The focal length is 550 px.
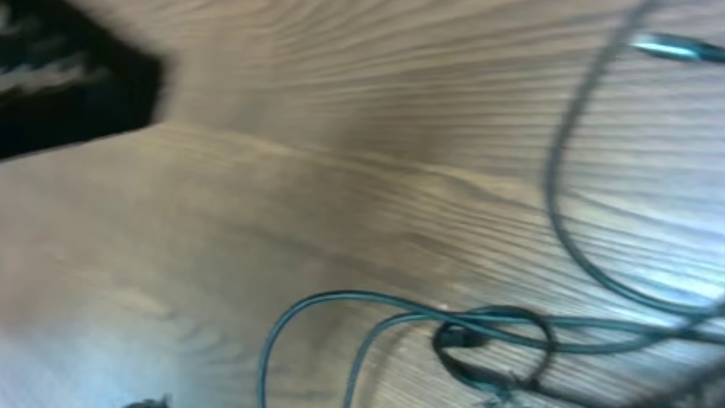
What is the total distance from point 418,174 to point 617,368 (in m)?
0.162

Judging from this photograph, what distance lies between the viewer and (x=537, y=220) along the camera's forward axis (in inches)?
12.28

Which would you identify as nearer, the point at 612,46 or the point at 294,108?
the point at 612,46

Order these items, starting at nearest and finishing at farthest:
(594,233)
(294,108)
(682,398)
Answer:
(682,398) → (594,233) → (294,108)

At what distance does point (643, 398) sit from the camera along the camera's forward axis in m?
0.265

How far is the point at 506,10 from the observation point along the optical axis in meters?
0.351

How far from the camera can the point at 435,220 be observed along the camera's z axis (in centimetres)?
34.6

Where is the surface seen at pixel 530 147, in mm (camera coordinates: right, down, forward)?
(97, -32, 323)

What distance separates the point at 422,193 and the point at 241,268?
0.165m

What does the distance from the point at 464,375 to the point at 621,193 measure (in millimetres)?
132

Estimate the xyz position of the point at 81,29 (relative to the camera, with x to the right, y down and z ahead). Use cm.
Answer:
(-5.5, -3.4, 10.6)

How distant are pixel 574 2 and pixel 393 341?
0.229 m

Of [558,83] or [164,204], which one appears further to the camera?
[164,204]

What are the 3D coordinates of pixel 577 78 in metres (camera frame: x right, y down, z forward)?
(0.121, -0.070, 0.317)

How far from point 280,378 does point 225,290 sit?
91mm

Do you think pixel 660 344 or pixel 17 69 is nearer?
pixel 17 69

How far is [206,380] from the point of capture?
1.403 ft

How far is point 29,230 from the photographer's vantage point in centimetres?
64.1

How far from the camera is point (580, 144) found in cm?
30.8

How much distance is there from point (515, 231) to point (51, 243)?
1.729ft

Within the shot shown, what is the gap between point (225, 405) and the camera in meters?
0.412

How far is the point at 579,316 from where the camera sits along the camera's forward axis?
28.9 cm

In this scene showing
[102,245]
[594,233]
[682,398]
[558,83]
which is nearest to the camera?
[682,398]
